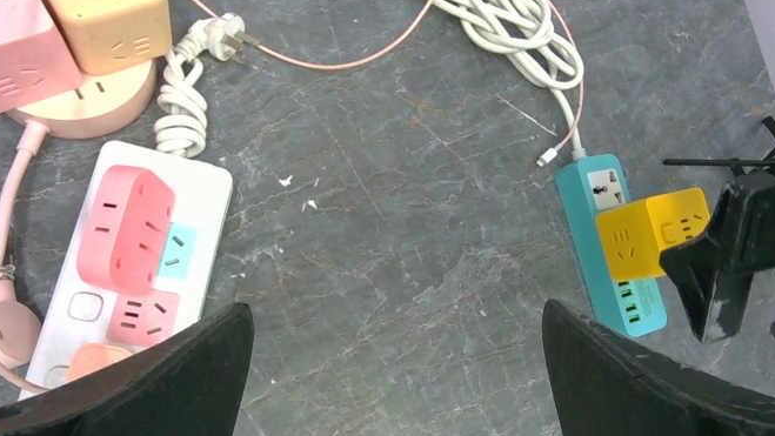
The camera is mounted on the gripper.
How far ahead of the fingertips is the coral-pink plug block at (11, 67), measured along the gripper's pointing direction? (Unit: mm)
163 millimeters more.
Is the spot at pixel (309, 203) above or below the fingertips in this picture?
The spot at pixel (309, 203) appears above the fingertips in the picture.
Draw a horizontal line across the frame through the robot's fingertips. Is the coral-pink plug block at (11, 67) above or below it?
The coral-pink plug block at (11, 67) appears above the robot's fingertips in the frame.
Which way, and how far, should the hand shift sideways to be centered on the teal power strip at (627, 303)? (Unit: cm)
19.1 centimeters right, approximately.
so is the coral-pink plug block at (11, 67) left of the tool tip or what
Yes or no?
yes
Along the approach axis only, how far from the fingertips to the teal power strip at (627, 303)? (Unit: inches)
6.0 inches ahead.
